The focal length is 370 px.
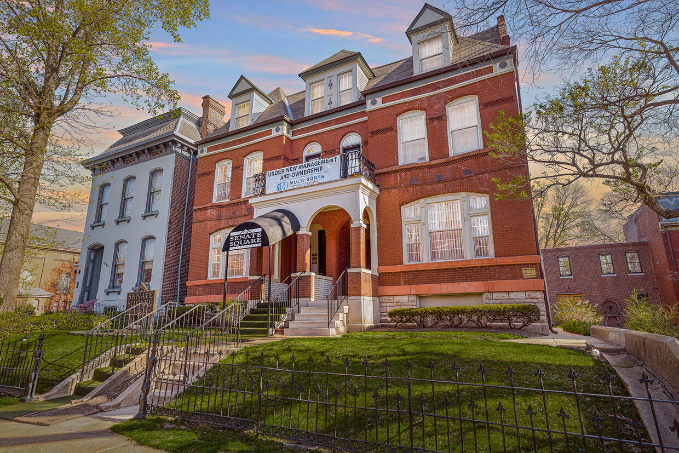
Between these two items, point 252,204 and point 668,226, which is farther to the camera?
point 668,226

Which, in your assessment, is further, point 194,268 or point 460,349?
point 194,268

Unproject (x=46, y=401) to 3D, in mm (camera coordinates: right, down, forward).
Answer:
(-6229, 3722, 7762)

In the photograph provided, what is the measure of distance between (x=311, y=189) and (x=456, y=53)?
27.2 ft

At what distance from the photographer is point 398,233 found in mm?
13883

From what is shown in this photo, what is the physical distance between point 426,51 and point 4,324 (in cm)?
1789

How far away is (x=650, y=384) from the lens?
17.7ft

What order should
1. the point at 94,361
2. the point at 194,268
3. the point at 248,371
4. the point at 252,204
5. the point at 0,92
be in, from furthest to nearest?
the point at 194,268
the point at 252,204
the point at 0,92
the point at 94,361
the point at 248,371

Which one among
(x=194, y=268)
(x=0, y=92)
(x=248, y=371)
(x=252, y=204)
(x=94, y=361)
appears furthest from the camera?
(x=194, y=268)

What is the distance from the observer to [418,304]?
13.0m

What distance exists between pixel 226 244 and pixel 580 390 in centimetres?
1061

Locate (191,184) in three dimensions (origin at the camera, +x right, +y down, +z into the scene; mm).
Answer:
(-8658, -2474, 21438)

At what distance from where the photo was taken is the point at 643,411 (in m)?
4.59

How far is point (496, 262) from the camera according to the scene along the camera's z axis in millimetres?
12109

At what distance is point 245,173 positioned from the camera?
60.7 feet

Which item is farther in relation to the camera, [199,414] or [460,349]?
[460,349]

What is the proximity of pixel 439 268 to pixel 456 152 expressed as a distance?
14.6ft

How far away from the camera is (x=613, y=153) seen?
8.03 metres

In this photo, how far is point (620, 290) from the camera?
2517 centimetres

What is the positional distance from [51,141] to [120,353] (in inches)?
320

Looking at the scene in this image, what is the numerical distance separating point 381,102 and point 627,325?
12.0 m

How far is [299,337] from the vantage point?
1003 cm

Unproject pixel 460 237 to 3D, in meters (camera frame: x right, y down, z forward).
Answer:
(4.32, 0.39, 13.06)
